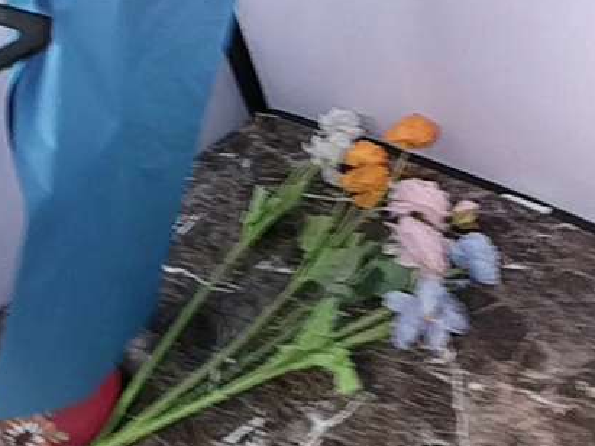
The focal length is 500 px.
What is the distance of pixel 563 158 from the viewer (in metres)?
0.491

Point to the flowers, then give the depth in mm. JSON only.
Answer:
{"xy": [336, 267], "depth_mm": 482}

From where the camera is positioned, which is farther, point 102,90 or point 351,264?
point 351,264

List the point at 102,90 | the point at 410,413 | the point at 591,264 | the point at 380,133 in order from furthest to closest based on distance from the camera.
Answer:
the point at 380,133, the point at 591,264, the point at 410,413, the point at 102,90

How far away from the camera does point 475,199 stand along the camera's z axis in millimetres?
559

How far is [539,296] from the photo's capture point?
1.455 ft

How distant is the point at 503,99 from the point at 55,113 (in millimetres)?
454

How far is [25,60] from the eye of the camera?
214mm

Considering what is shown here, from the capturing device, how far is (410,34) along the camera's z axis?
1.790ft

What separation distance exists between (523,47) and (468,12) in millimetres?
69

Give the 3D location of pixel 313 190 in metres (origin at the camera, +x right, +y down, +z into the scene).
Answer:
(0.021, -0.042, 0.643)

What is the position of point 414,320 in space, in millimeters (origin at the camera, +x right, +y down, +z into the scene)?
(102, 84, 416)

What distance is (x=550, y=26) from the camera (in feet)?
1.345

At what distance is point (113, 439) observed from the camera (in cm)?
41.6

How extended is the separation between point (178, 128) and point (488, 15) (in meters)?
0.343

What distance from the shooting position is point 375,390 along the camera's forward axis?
42.0cm

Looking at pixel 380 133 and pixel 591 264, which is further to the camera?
pixel 380 133

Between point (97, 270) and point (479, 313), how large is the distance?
1.119 ft
